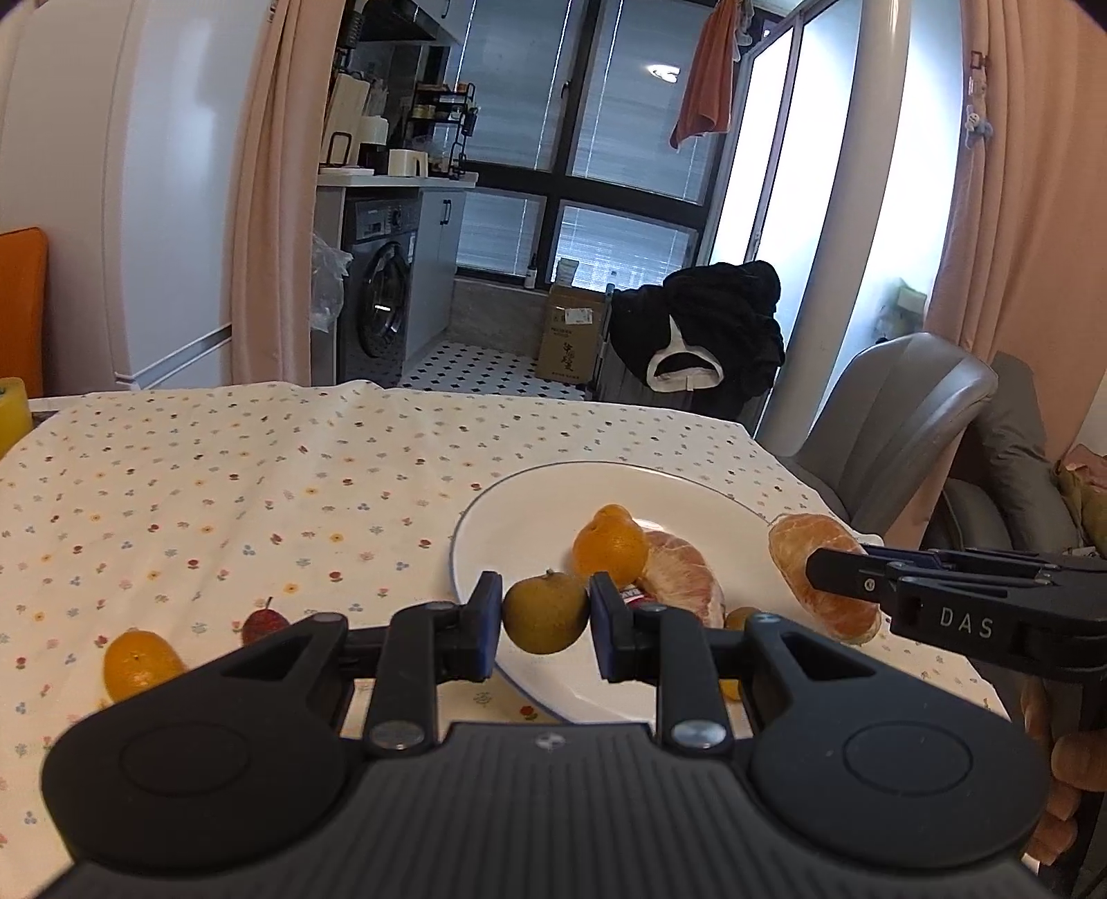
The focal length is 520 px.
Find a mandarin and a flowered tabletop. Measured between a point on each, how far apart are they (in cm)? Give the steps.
Mandarin: at (611, 545), depth: about 26.4 cm
Flowered tabletop: at (243, 485), depth: about 30.0 cm
Offset in the image plane: about 23.7 cm
Depth offset = 30.0 - 26.4 = 3.6 cm
Distance = sqrt(offset in the image plane^2 + depth offset^2) = sqrt(23.7^2 + 3.6^2) = 24.0 cm
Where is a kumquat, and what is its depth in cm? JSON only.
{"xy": [139, 661], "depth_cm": 14.5}
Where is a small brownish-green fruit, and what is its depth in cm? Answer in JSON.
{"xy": [545, 610], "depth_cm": 12.9}
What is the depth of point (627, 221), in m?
2.516
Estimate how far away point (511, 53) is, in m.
2.144
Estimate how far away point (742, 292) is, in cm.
115.0
